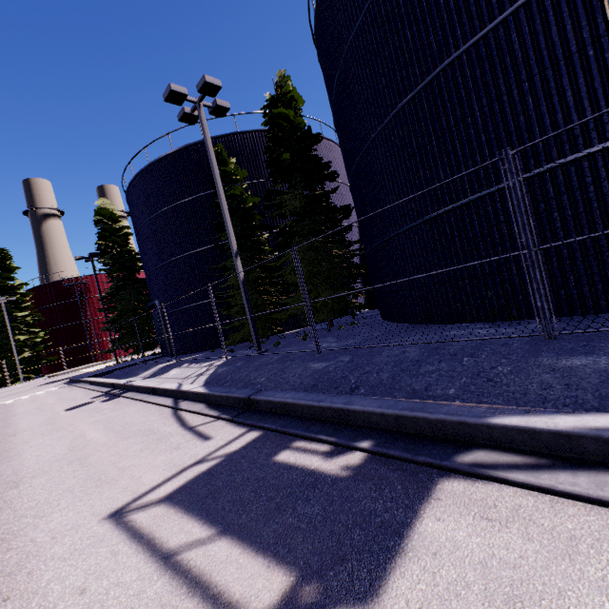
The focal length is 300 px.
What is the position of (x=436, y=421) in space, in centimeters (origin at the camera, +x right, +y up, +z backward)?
(128, -113, -296)

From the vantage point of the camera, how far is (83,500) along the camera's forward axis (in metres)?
3.56

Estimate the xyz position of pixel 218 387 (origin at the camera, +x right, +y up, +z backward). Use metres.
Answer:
(-1.85, -1.79, -6.55)

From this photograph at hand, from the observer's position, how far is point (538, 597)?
1.48 m

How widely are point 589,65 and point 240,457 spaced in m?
8.46

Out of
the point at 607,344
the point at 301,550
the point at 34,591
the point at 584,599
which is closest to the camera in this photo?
the point at 584,599

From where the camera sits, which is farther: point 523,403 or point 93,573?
point 523,403

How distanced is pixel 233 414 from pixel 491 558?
4.17 metres

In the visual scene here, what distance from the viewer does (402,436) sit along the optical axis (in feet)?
10.3

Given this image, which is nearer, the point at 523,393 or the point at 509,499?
the point at 509,499

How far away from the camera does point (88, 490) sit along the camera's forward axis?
3793 mm

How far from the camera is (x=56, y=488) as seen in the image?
4.08 metres

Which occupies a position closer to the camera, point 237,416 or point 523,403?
point 523,403

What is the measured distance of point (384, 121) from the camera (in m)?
8.90

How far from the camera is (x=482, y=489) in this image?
225 centimetres

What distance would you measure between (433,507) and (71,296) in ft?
169

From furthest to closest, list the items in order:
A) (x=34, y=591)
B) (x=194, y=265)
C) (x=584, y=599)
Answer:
(x=194, y=265)
(x=34, y=591)
(x=584, y=599)

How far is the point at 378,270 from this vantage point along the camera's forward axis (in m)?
11.7

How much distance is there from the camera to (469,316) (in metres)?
7.78

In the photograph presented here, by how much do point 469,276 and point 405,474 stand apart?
6263mm

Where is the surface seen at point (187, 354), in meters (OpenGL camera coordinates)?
(-7.45, -3.19, -19.47)

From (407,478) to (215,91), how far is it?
1339cm

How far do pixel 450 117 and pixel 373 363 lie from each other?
5.98 metres
